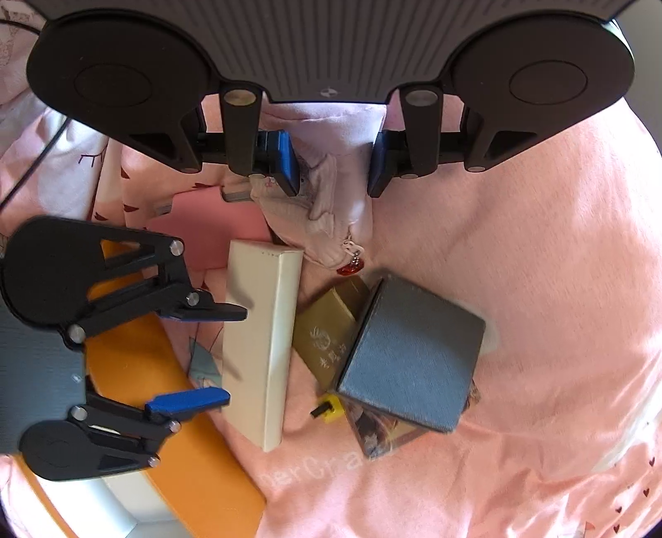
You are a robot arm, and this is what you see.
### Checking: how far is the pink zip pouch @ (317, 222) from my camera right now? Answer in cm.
The camera sees the pink zip pouch @ (317, 222) at a depth of 14.8 cm.

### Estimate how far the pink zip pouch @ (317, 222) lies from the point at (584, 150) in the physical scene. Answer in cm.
The 3D distance between the point at (584, 150) and the pink zip pouch @ (317, 222) comes to 14.0 cm.

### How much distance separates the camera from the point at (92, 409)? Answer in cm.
In camera coordinates, the point at (92, 409) has a depth of 9.5 cm.

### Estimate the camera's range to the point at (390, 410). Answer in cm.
The photo places the point at (390, 410) at a depth of 14.0 cm.

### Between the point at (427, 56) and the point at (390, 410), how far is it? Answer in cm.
Taking depth into account, the point at (390, 410) and the point at (427, 56) are 14.7 cm apart.

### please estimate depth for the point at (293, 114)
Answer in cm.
The photo places the point at (293, 114) at a depth of 12.5 cm.

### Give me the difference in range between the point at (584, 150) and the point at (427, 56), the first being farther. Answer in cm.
The extra depth of the point at (584, 150) over the point at (427, 56) is 5.8 cm.

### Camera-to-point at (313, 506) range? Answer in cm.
The camera sees the point at (313, 506) at a depth of 20.7 cm.

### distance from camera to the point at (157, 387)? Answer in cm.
In camera coordinates, the point at (157, 387) has a depth of 19.5 cm.

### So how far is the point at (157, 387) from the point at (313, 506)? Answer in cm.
The 3D distance between the point at (157, 387) and the point at (313, 506) comes to 16.6 cm.

